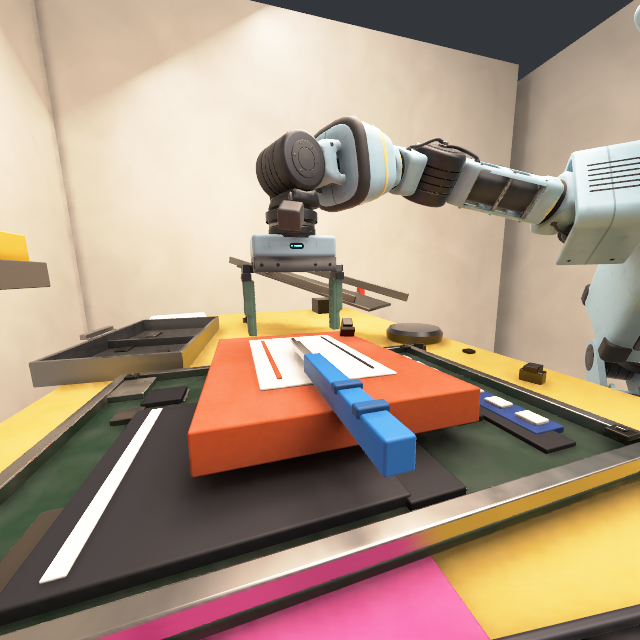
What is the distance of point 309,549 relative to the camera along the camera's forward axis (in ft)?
0.512

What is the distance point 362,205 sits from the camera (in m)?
1.899

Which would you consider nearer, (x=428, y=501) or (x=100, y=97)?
(x=428, y=501)

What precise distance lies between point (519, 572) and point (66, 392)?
1.986 ft

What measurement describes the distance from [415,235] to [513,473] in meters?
2.042

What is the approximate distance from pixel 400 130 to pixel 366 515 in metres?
2.288

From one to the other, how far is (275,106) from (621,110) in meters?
2.094

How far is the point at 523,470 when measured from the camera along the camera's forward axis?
234 mm

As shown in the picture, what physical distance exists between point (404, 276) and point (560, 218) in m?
1.571

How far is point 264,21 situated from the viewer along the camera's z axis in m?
1.573

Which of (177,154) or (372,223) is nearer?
(177,154)

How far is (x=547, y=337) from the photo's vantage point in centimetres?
215.4

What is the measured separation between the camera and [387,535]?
16.3 centimetres

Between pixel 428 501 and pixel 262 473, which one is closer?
pixel 428 501

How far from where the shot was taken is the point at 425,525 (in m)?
0.169

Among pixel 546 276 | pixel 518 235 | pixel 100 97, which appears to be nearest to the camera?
pixel 100 97

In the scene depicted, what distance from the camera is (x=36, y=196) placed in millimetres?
1234

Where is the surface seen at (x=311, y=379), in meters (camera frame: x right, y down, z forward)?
(-0.009, 0.061, 0.283)

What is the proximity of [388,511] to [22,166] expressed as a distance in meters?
1.808

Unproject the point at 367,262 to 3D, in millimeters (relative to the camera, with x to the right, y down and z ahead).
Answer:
(341, -413, 1974)

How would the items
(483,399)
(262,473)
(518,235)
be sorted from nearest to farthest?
1. (262,473)
2. (483,399)
3. (518,235)

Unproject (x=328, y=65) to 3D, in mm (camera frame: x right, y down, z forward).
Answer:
(53, -1576, 1701)

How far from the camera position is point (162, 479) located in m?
0.220
